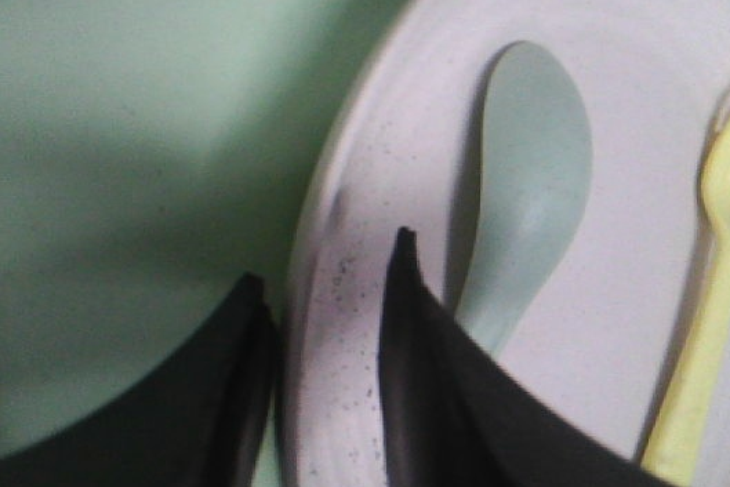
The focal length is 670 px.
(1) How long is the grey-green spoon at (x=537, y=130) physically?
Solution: 7.1 centimetres
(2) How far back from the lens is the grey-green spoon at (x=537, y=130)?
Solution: 16.3 centimetres
